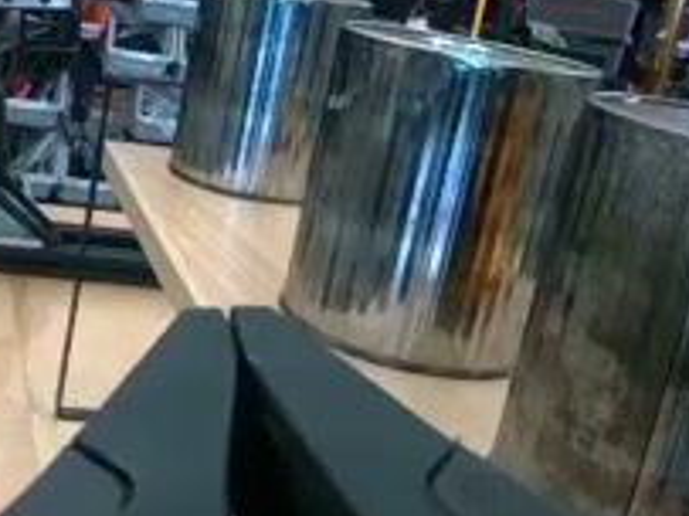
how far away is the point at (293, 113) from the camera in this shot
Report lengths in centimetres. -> That's 46.3 cm.
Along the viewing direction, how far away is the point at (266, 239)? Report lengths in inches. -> It's 16.2 in away.
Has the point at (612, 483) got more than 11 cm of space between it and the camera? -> yes
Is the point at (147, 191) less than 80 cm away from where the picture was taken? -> yes
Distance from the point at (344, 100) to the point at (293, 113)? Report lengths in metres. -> Roughly 0.147 m.
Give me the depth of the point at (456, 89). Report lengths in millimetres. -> Roughly 300 mm.
